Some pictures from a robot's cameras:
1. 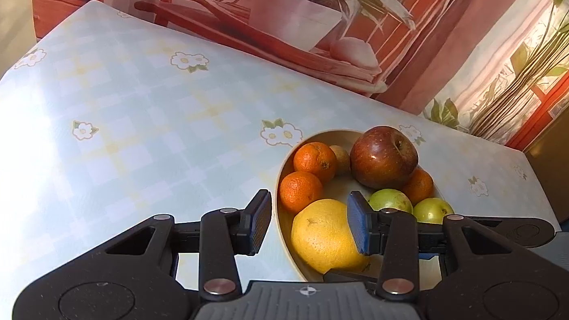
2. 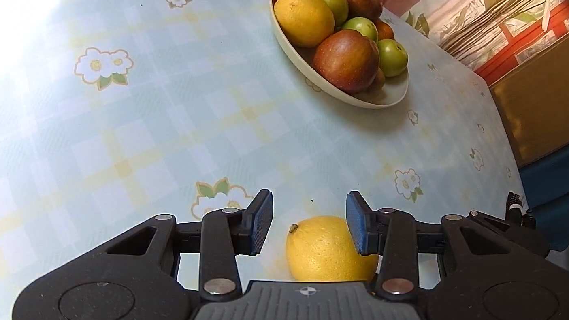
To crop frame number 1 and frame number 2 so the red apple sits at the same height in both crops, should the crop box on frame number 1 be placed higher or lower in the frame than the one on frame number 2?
lower
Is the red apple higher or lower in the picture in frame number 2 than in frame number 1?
higher
